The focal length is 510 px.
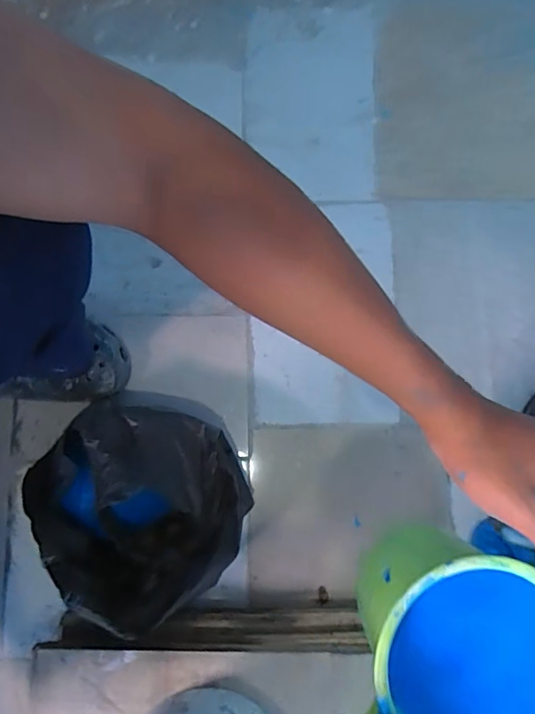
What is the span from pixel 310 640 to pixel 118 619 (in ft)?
0.705

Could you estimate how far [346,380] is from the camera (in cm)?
65.7

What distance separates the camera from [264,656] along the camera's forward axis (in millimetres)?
545

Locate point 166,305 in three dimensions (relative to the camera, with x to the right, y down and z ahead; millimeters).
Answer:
(-130, -67, 648)

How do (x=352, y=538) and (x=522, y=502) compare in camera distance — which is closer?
(x=522, y=502)

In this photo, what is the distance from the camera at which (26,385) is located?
1.885 ft

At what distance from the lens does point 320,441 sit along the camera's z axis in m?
0.648

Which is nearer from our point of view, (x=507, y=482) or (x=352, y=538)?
(x=507, y=482)

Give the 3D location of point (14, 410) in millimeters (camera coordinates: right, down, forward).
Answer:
(-318, 67, 636)

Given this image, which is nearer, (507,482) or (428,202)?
(507,482)

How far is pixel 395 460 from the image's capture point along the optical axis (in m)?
0.642

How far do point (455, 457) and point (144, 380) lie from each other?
413mm

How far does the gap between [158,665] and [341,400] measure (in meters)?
0.350

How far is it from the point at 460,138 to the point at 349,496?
0.485 meters

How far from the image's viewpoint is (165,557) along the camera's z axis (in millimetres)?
524

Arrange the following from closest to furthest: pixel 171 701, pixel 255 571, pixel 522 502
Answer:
pixel 522 502
pixel 171 701
pixel 255 571

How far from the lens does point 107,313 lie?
0.642 m

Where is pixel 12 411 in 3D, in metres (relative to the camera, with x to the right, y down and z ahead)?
(-0.320, 0.068, 0.635)

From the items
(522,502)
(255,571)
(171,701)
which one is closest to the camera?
(522,502)

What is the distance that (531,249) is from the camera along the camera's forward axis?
0.666m

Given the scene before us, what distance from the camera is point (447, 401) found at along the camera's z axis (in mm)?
321

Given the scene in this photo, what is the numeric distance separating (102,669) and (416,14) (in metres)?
0.859

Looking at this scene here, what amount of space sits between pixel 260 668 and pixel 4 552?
1.069 ft
